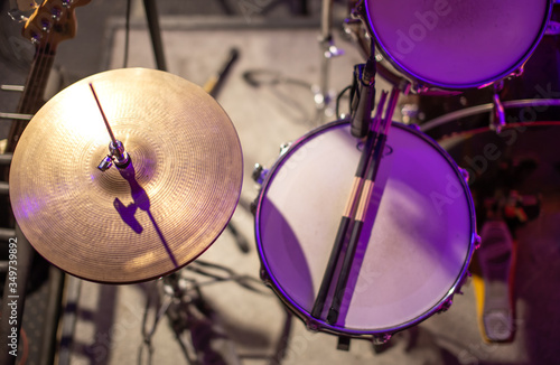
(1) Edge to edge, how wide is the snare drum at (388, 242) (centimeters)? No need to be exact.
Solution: about 36 centimetres
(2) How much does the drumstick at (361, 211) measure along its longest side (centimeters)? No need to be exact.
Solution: about 39 centimetres
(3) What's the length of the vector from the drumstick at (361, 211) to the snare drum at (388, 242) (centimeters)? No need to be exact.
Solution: about 7 centimetres
